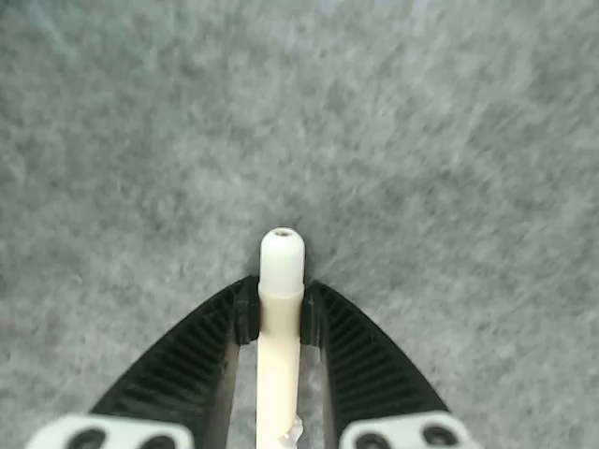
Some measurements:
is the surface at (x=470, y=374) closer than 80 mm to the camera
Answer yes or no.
no
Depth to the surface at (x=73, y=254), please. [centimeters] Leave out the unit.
11.7
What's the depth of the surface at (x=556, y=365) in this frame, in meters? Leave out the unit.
0.131
